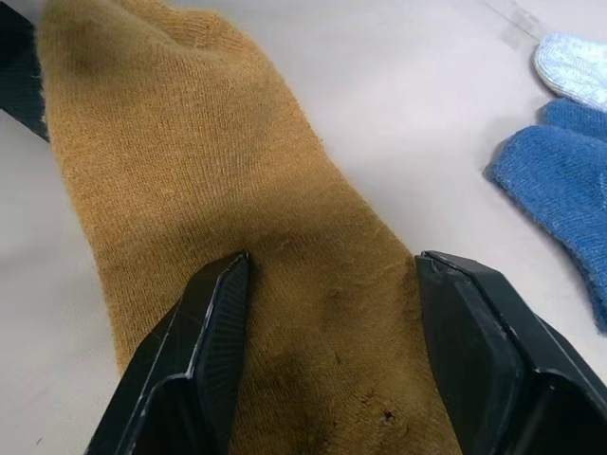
Q1. Please tell me whether the surface at (499, 140) or the surface at (528, 247) is farther from the camera.
A1. the surface at (499, 140)

Q2. Please tell me whether the surface at (264, 132) or the surface at (597, 60) is farther from the camera.
A2. the surface at (597, 60)

Q3. Please tell me whether the surface at (276, 333) or the surface at (201, 14) is farther from the camera.
A3. the surface at (201, 14)

Q4. For this image, determine the depth of the surface at (537, 272). [millimeters]
A4. 126 millimetres

Q5. Please determine how far apart the surface at (276, 333) and the surface at (499, 140) are. [millimeters]
A5. 132 millimetres

